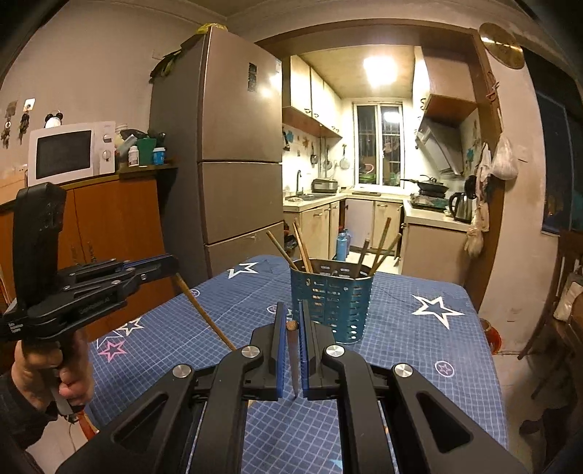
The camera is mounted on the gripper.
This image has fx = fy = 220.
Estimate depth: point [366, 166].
around 3188 mm

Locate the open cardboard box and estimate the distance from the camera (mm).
not visible

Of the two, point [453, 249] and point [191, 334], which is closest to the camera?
point [191, 334]

